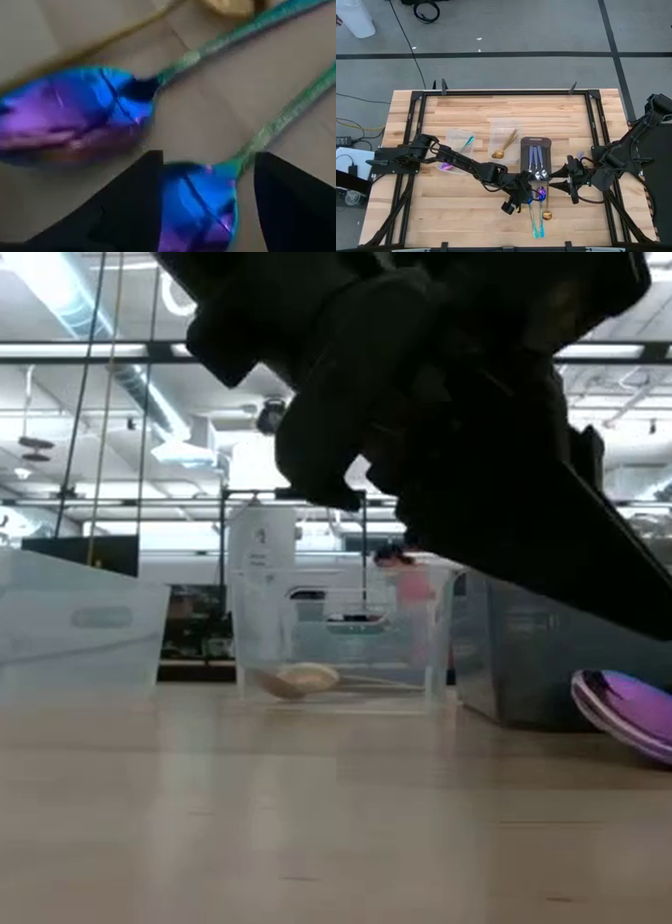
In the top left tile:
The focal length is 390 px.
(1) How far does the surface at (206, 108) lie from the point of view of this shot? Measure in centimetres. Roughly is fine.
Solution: It's about 16 centimetres away.
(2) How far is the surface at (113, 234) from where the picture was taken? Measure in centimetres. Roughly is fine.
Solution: About 6 centimetres from the camera.
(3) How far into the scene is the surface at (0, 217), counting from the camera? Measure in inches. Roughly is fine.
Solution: The depth is 6 inches.
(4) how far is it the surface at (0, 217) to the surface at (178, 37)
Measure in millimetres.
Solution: Approximately 106 millimetres.
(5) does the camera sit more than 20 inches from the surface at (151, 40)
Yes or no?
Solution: No.
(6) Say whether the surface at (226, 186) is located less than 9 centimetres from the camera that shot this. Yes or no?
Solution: No.
